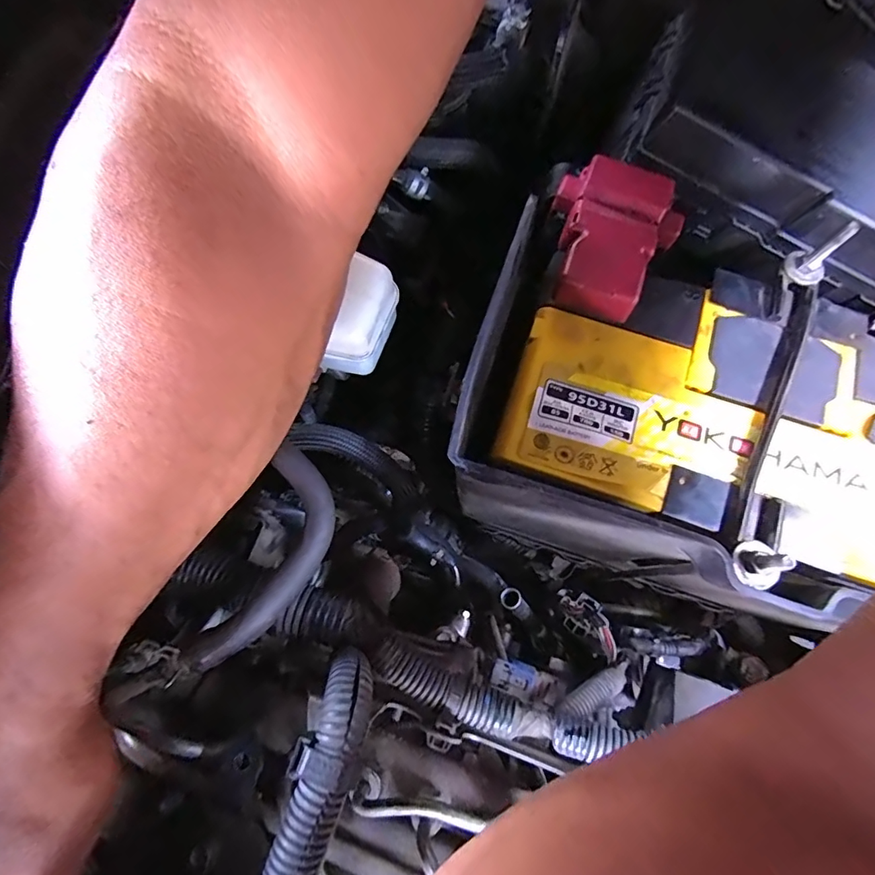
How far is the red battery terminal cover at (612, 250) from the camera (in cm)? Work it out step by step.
Edges: (626, 163), (574, 312)
True size ≈ 10.0 cm
Size in pixels = √((626 − 574)² + (312 − 163)²) = 158 px
Focal length ≈ 480 px
Distance = focal length × true size / size in pixels = 480 × 10.0 / 158 = 30.4 cm
